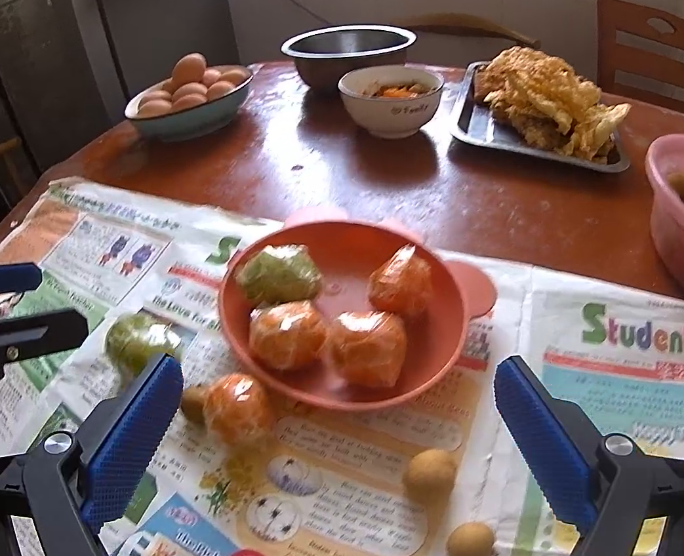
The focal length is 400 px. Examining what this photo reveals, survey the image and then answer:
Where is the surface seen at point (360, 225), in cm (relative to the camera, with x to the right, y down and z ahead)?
(1.3, -3.7, 28.4)

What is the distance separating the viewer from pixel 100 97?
2.358 ft

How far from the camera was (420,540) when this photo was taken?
16.3cm

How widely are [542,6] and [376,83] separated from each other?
0.91m

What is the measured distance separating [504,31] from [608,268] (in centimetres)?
98.5

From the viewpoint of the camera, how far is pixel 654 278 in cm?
25.3

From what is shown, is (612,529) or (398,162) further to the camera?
(398,162)

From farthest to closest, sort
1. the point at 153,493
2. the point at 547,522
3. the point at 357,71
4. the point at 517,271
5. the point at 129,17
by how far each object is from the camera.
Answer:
the point at 129,17, the point at 357,71, the point at 517,271, the point at 153,493, the point at 547,522

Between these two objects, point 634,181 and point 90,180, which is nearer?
point 634,181

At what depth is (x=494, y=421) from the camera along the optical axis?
0.661 ft

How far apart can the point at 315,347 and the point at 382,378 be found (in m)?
0.04

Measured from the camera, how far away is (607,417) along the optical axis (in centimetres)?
18.9

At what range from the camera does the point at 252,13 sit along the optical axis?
3.571ft

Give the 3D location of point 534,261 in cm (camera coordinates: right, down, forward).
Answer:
(14.6, -1.0, 28.0)

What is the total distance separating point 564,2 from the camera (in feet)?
2.79

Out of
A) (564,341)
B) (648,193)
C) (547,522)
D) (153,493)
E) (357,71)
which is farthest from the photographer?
(357,71)

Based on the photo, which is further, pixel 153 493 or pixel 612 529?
pixel 153 493

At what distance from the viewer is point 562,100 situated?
13.80 inches

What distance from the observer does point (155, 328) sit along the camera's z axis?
0.23m

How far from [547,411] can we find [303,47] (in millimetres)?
604

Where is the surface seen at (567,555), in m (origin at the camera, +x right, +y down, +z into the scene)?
(0.112, 0.141, 0.142)

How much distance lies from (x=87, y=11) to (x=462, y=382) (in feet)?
3.13

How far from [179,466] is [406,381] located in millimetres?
137
